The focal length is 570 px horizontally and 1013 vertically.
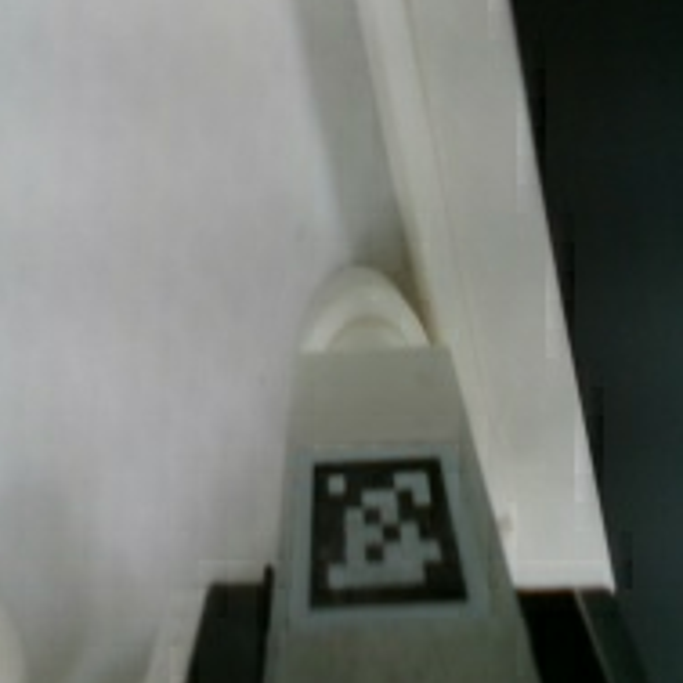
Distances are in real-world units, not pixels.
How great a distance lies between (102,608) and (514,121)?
0.416 ft

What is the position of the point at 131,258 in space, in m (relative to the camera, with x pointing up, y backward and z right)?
(0.012, -0.147, -0.054)

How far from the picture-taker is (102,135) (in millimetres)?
144

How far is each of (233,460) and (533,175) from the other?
0.283ft

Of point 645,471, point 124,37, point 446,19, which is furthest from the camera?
point 645,471

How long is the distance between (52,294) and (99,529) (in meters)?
0.037

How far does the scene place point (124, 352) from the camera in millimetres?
149

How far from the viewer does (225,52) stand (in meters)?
0.143

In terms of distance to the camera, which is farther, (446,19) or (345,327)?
(345,327)

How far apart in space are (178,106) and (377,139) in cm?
5.1

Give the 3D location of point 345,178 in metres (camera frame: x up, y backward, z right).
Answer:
(0.024, -0.149, 0.001)

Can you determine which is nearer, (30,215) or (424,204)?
(424,204)

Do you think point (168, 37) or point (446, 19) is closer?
point (446, 19)

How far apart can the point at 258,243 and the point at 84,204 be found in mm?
43

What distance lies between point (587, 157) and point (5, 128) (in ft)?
0.491

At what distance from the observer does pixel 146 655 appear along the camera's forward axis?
158 mm

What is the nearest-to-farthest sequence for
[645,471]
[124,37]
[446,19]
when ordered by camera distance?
[446,19]
[124,37]
[645,471]

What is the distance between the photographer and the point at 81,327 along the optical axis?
148 mm

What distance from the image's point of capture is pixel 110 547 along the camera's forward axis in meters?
0.155

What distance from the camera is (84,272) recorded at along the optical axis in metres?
0.147

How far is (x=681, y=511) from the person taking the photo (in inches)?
6.54

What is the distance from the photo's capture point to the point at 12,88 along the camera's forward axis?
0.141 m

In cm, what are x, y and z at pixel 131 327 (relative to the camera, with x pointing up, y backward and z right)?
(0.2, -14.9, -5.4)
